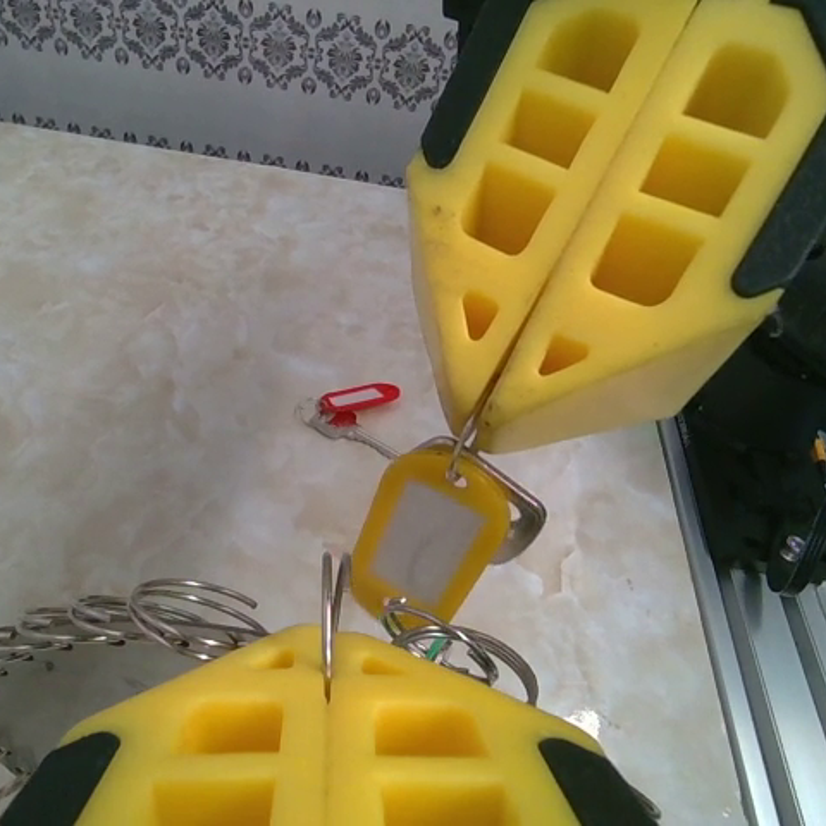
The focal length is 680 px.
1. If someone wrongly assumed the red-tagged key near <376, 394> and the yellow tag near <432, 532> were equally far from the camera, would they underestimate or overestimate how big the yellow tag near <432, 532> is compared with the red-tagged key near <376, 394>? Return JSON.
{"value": "overestimate"}
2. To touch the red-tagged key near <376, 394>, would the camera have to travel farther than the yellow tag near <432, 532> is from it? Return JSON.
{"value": "yes"}
